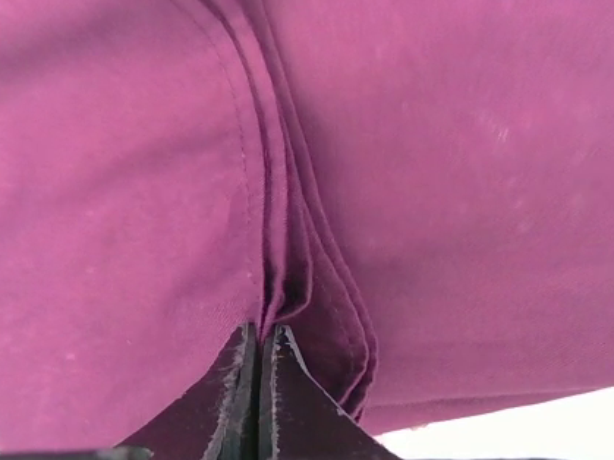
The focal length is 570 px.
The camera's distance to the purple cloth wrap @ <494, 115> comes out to 15.6 centimetres.
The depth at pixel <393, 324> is 17.7 centimetres.
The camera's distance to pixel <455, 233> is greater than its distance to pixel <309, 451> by 9.6 centimetres.
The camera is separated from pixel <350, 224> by 16.9 centimetres.
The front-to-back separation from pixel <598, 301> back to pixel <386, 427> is 2.6 centimetres.
